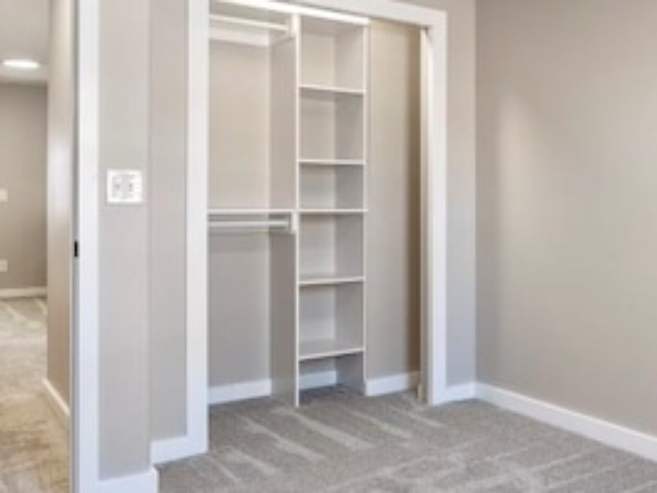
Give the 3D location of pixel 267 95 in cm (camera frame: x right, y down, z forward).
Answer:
(-34, -91, 449)

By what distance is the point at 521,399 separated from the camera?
12.6ft

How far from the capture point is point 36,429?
3.97 meters

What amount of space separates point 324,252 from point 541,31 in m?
1.86

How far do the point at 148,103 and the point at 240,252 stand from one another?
1.58 m

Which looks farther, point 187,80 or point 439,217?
point 439,217

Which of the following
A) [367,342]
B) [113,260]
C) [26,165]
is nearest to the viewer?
[113,260]

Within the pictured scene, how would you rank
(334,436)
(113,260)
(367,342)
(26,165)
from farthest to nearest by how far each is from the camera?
(26,165) → (367,342) → (334,436) → (113,260)

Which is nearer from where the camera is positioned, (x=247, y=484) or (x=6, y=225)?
(x=247, y=484)

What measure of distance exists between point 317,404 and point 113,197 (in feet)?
5.90

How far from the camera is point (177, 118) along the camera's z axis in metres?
3.32

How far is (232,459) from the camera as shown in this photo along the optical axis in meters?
3.34

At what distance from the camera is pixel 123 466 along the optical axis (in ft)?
9.70

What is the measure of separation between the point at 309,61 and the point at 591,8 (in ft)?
5.84

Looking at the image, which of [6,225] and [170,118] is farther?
[6,225]

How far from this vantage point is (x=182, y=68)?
332cm

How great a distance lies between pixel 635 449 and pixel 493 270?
1.25m

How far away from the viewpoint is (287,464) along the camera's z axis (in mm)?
3240

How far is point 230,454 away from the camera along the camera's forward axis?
134 inches

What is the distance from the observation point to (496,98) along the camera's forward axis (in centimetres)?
394

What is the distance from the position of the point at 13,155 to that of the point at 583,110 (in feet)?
24.5

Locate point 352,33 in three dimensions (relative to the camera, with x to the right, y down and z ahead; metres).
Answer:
(0.16, -1.26, 4.31)

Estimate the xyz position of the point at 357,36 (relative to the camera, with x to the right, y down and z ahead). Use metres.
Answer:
(0.19, -1.24, 4.26)
